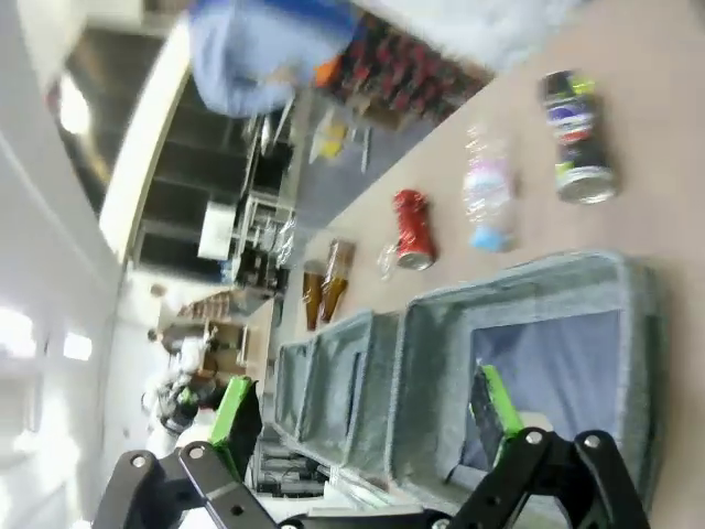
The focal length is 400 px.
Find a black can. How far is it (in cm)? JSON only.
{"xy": [574, 138], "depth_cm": 31.0}
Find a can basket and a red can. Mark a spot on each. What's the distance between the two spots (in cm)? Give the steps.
Can basket: pixel (530, 277), depth ≈ 30.6 cm
Red can: pixel (411, 228), depth ≈ 58.4 cm
Offset in the image plane ≈ 9.0 cm
Depth offset = 58.4 - 30.6 = 27.8 cm
Total distance = √(offset in the image plane² + depth offset²) = √(9.0² + 27.8²) = 29.2 cm
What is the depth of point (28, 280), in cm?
242.0
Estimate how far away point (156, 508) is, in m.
0.081
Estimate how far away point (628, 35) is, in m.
0.290
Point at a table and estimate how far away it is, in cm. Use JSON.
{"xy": [654, 88], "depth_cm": 26.4}
